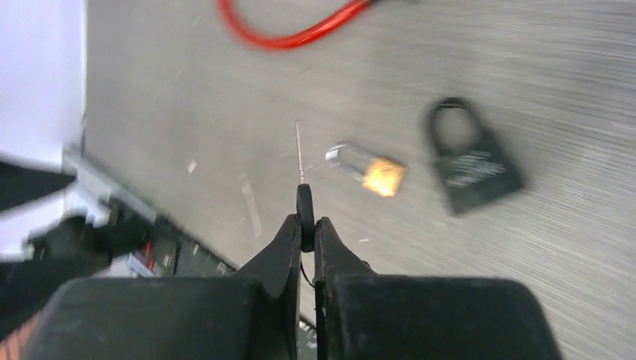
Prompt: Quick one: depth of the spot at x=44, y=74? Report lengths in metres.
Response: 0.605 m.

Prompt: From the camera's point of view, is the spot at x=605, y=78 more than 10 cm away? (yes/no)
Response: Yes.

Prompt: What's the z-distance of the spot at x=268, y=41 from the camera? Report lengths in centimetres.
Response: 33.9 cm.

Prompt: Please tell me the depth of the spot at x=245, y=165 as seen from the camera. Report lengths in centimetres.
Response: 39.6 cm.

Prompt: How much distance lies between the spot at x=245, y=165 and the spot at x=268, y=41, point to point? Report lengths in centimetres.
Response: 14.3 cm.

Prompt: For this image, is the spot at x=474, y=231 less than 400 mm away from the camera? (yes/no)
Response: Yes.

